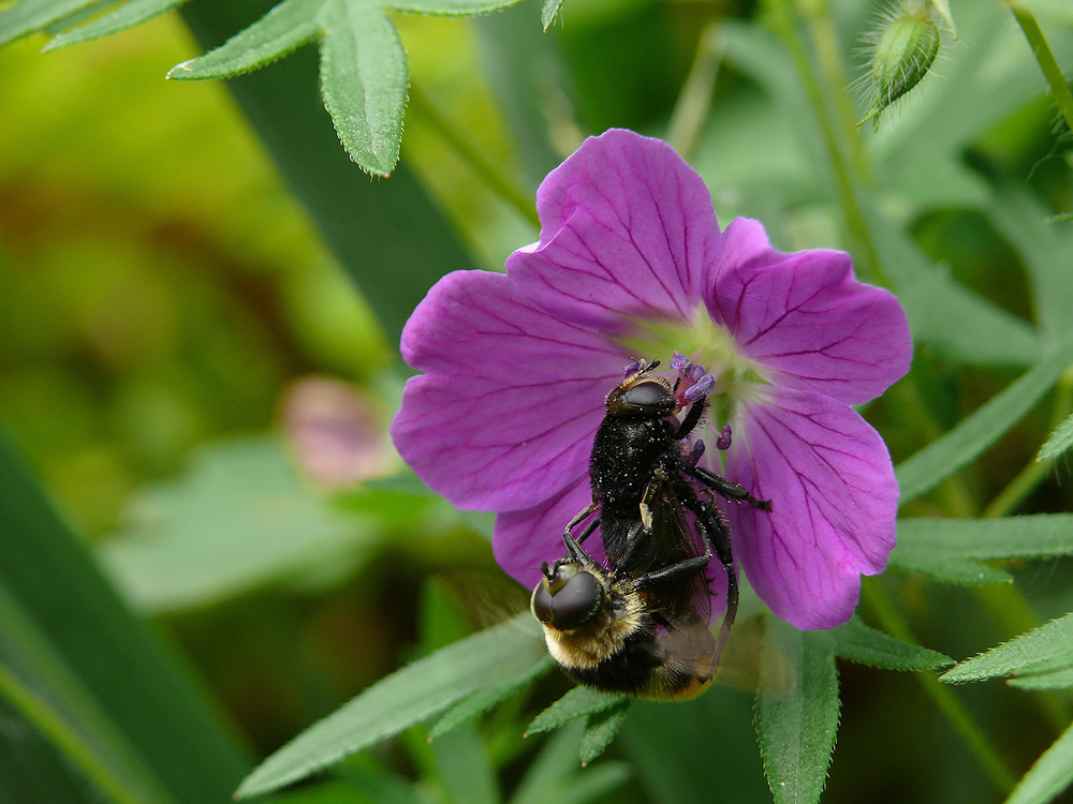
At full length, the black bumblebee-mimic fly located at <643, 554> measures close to 0.8 in.
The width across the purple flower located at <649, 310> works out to 1.2 in.
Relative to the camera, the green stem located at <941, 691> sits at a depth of 4.0 in.
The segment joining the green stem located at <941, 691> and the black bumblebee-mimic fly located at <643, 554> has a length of 0.9 in.
